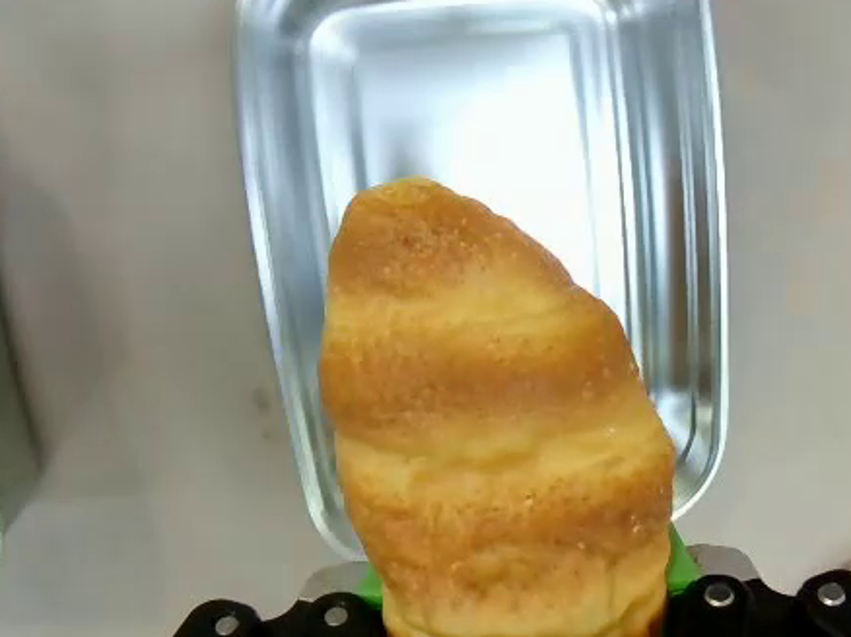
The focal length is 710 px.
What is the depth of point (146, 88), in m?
0.210
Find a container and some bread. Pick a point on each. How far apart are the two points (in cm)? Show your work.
Container: pixel (476, 63), depth ≈ 21.9 cm
Bread: pixel (496, 470), depth ≈ 9.8 cm
Offset in the image plane ≈ 10.6 cm
Depth offset = 21.9 − 9.8 = 12.1 cm
Straight-line distance = √(offset in the image plane² + depth offset²) = √(10.6² + 12.1²) = 16.1 cm
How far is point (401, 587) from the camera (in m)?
0.101
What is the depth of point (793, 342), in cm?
26.1
